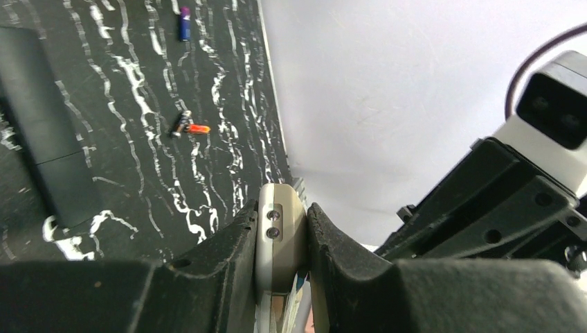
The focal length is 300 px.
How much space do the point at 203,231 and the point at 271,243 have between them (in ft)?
1.091

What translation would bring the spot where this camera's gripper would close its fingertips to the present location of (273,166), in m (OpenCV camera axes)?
(-0.030, -0.025, 0.522)

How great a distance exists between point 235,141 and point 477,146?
15.27 inches

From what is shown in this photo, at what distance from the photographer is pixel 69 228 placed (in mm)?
248

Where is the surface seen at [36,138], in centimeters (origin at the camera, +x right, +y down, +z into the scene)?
(-18.7, -2.3, 21.9)

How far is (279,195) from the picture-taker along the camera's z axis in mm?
126

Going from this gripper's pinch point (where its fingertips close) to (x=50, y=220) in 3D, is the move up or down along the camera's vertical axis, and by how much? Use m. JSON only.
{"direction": "down", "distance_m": 0.023}

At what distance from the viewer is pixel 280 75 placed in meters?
0.741

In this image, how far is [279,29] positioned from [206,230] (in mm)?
507

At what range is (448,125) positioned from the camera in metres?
0.665

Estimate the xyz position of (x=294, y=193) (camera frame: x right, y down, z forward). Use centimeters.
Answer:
(0.3, 1.0, 12.7)

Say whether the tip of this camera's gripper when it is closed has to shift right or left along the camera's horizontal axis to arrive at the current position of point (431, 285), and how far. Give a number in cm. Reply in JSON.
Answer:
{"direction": "right", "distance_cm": 1.8}

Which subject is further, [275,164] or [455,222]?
[275,164]

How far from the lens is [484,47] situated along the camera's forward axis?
1.931ft

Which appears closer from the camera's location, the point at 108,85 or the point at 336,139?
the point at 108,85

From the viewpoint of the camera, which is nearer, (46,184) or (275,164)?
(46,184)

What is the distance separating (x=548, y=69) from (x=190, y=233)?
1.253 feet

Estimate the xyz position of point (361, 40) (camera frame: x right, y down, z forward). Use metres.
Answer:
(0.162, -0.283, 0.654)

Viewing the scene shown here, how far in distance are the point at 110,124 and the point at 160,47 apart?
0.125 meters

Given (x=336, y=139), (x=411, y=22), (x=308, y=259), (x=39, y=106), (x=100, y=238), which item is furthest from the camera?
(x=336, y=139)

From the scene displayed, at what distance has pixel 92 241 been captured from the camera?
266mm

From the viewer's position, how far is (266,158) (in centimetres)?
63.4

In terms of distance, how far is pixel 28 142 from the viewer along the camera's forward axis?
21.5 cm

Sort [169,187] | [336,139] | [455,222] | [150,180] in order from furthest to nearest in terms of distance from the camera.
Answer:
[336,139] → [169,187] → [150,180] → [455,222]

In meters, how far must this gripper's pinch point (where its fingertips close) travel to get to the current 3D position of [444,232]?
0.118

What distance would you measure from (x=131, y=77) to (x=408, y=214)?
304 millimetres

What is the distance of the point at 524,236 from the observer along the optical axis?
0.172m
